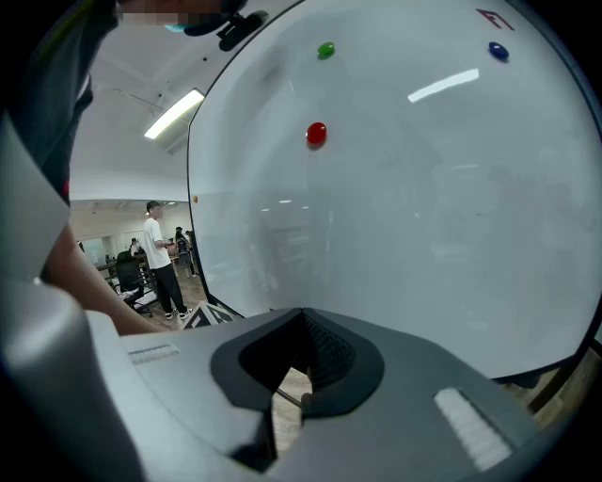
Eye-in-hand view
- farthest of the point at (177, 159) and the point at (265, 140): point at (177, 159)
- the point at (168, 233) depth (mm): 3440
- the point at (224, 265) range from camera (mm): 432
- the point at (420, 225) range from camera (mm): 127
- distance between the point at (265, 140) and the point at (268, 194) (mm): 103
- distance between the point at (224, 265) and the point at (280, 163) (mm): 371
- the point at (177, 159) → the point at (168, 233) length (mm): 2207
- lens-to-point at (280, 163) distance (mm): 221
